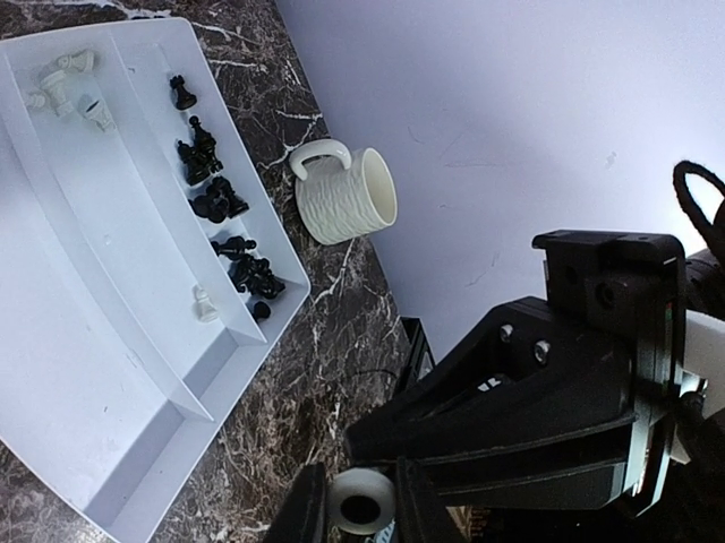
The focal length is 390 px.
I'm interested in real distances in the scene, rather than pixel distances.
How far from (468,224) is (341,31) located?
1.213 ft

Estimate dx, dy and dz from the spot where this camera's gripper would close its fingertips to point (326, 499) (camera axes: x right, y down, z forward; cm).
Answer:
(-0.9, 0.3, -0.6)

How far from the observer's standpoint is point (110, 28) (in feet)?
0.616

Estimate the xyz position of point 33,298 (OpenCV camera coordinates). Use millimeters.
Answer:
(-174, 14, 162)

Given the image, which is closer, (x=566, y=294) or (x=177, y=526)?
(x=566, y=294)

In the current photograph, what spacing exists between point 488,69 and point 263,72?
31.6 centimetres

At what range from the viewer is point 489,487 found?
0.303 feet

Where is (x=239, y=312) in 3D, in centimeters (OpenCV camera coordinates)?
(-8.4, 2.9, 28.0)

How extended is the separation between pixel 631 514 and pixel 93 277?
0.281 m

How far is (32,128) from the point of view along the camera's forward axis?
5.67 inches

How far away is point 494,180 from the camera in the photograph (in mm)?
563

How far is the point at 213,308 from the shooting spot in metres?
0.281

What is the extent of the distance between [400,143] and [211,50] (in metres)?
0.337

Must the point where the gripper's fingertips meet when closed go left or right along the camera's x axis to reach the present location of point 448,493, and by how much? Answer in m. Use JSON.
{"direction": "right", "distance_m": 0.024}

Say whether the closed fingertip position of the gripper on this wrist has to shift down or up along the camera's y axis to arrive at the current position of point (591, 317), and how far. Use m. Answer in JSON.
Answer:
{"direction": "up", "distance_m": 0.041}

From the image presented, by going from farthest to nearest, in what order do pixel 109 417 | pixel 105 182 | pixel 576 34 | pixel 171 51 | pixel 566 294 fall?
pixel 576 34 > pixel 171 51 > pixel 105 182 > pixel 109 417 > pixel 566 294

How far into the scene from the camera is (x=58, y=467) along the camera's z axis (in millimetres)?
151

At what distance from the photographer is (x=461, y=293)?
678 mm

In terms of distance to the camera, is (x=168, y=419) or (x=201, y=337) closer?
(x=168, y=419)

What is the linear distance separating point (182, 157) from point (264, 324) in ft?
0.496

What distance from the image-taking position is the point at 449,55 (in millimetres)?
493

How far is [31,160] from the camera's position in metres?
0.160

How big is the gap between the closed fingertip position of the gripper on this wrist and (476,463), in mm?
31

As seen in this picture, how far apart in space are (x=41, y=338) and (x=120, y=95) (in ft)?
0.540

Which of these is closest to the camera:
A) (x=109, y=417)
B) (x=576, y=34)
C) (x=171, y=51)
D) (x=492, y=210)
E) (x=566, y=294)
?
(x=566, y=294)

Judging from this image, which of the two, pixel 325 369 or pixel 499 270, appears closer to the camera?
pixel 325 369

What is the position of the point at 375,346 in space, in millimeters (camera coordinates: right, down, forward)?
(32, 103, 540)
